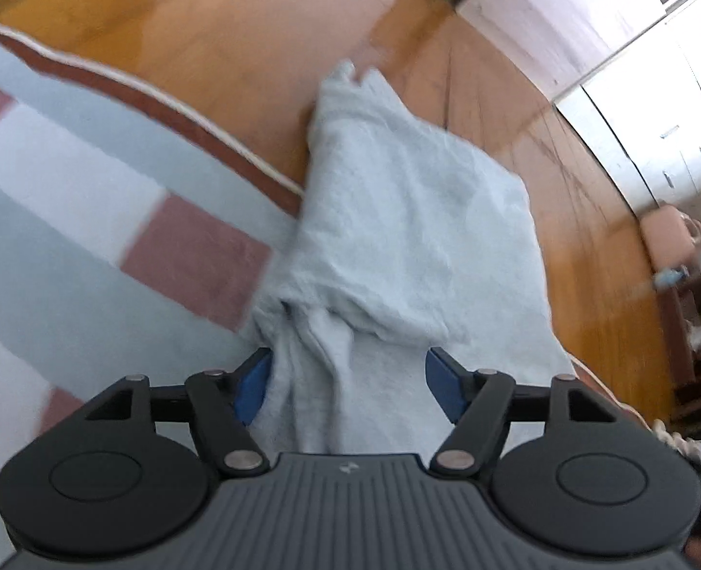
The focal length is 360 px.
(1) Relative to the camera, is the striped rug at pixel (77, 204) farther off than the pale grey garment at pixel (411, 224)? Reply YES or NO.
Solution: NO
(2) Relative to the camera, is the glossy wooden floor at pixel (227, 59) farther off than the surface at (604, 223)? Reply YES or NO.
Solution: NO
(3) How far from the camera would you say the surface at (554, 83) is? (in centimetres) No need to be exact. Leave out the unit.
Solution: 91
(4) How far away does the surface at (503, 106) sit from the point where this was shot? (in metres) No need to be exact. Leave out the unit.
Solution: 0.55
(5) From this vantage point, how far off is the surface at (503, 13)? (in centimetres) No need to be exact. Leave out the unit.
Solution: 78
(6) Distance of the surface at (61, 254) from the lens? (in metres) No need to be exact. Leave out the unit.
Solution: 0.12
